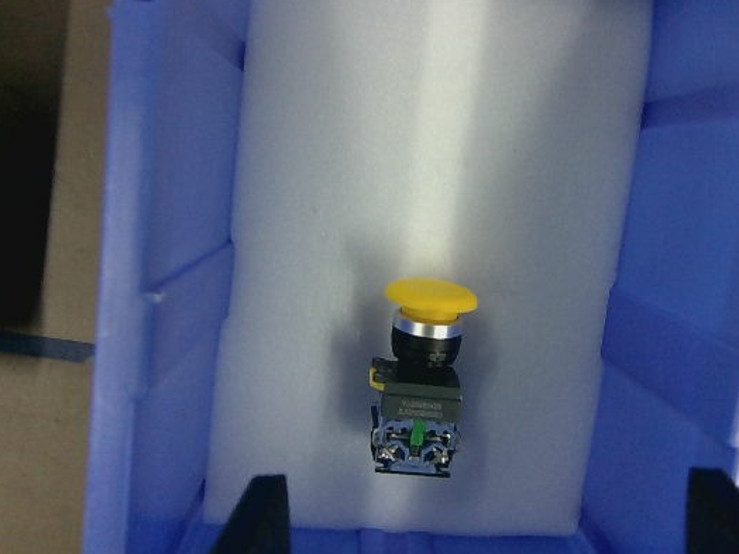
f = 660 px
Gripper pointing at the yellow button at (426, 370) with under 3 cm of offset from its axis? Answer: Yes
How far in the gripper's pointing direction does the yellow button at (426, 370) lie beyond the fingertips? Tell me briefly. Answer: Estimated 11.3 cm.
